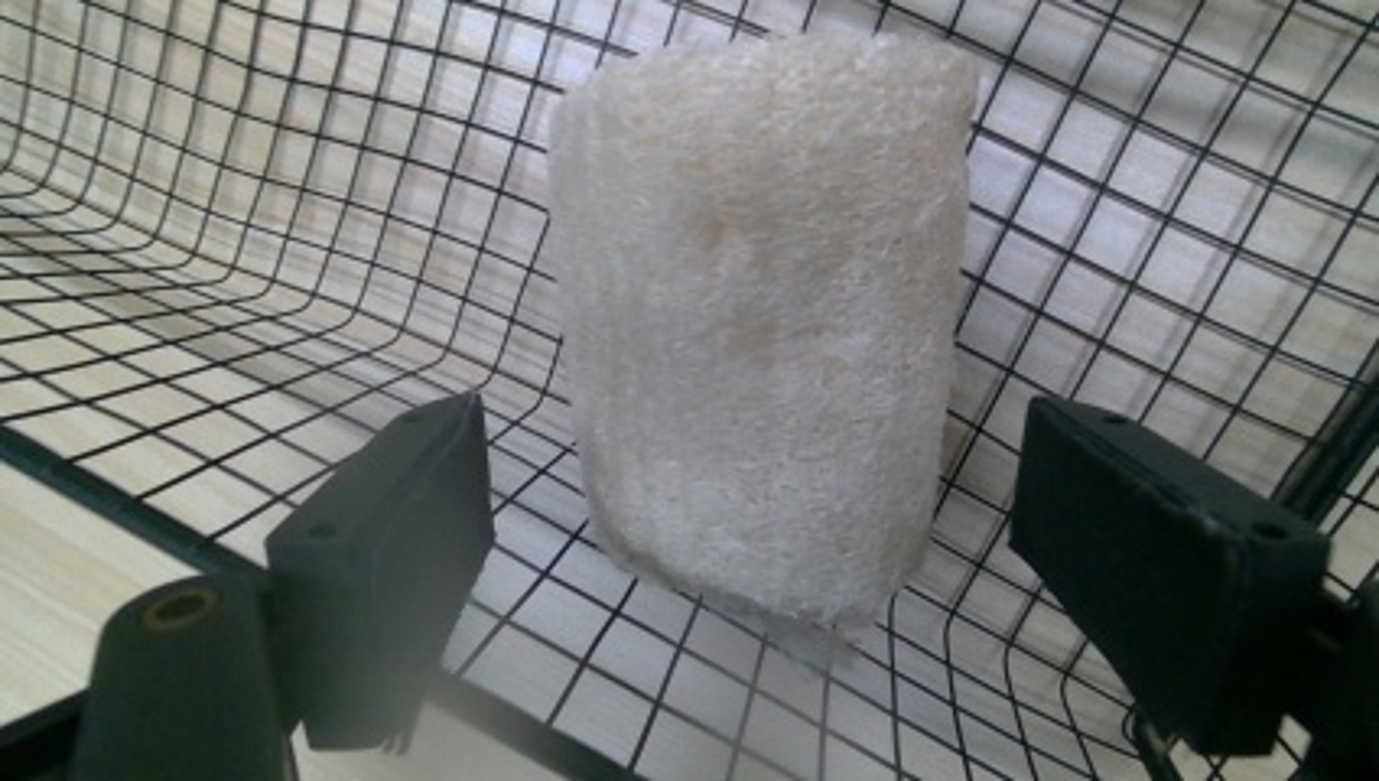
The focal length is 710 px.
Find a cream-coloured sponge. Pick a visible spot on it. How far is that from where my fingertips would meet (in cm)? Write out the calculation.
Where the fingertips would meet: at (744, 431), depth ≈ 11.2 cm
Cream-coloured sponge: at (759, 167), depth ≈ 8.5 cm
Forward = object depth - fingertip depth = 8.5 - 11.2 = -2.7 cm
Right of the fingertips ≈ 0.0 cm
Down from the fingertips ≈ -3.3 cm
Total distance = √(forward² + right² + down²) = √((-2.7)² + 0.0² + (-3.3)²) = 4.3 cm
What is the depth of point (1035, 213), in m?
0.136
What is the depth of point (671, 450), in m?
0.099
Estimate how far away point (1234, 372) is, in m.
0.132
